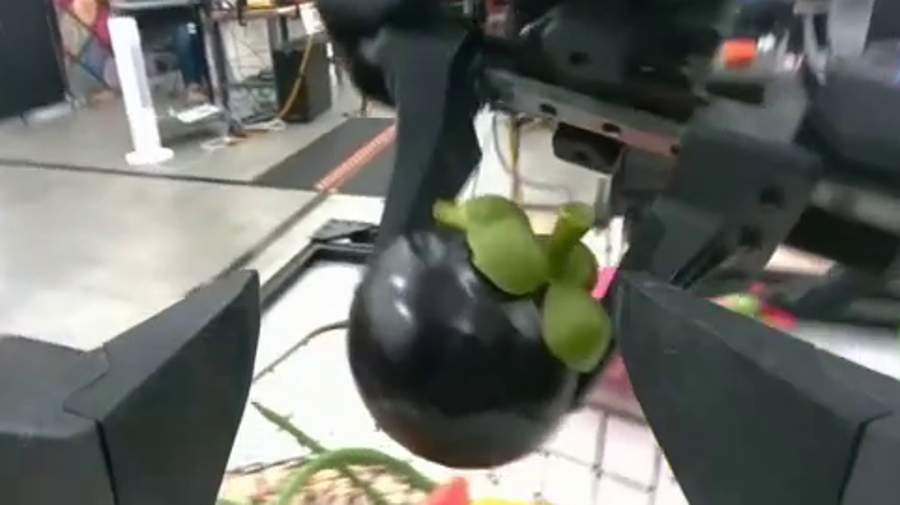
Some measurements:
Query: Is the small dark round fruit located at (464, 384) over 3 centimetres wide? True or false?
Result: True.
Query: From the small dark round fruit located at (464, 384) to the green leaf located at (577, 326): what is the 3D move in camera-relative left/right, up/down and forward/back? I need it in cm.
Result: 2.5 centimetres right, then 1.2 centimetres up, then 0.3 centimetres forward.
